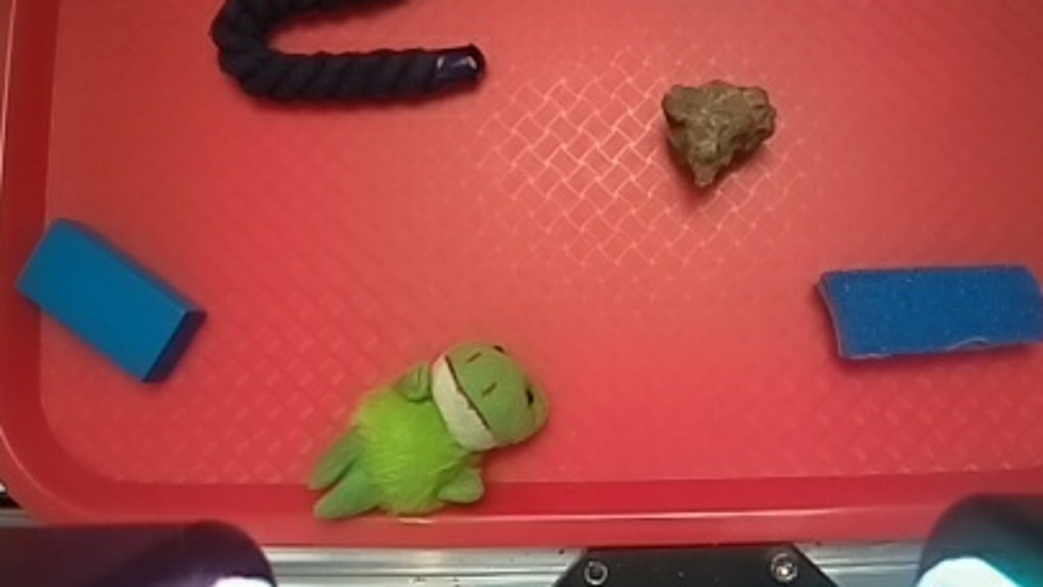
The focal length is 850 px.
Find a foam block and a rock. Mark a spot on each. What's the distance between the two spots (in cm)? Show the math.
Foam block: pixel (111, 301), depth ≈ 28.4 cm
Rock: pixel (716, 126), depth ≈ 27.7 cm
Offset in the image plane ≈ 21.3 cm
Depth offset = 28.4 - 27.7 = 0.7 cm
Straight-line distance = √(offset in the image plane² + depth offset²) = √(21.3² + 0.7²) = 21.3 cm
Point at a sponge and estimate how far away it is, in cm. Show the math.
Pixel: (936, 311)
Edges: (934, 269), (937, 356)
Size in the image = √((937 - 934)² + (356 - 269)²) = 87 px
True size ≈ 2.9 cm
Depth = focal length · true size / size in the image = 850 · 2.9 / 87 = 28.3 cm
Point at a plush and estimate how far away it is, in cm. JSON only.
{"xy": [436, 426], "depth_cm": 25.9}
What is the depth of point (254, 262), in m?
0.294
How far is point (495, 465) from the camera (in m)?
0.284
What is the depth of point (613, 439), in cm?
28.5
